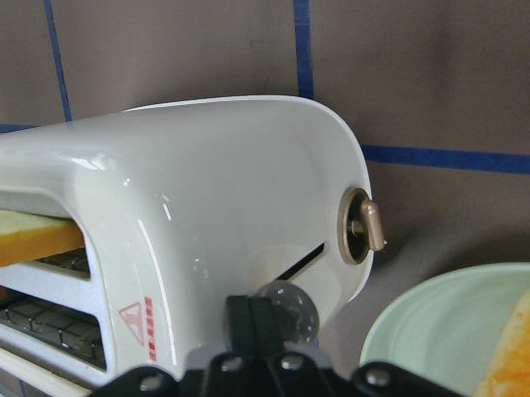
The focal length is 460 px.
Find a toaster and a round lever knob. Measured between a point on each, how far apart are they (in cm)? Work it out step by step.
Toaster: pixel (212, 178), depth ≈ 17.2 cm
Round lever knob: pixel (289, 311), depth ≈ 15.2 cm
Gap across the image ≈ 5.0 cm
Depth gap = 17.2 − 15.2 = 2.0 cm
Total distance = √(gap across the image² + depth gap²) = √(5.0² + 2.0²) = 5.4 cm
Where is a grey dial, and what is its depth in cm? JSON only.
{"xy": [358, 227], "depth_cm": 23.1}
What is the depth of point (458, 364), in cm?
27.1
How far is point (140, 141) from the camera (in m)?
0.175
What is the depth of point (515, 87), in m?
0.218
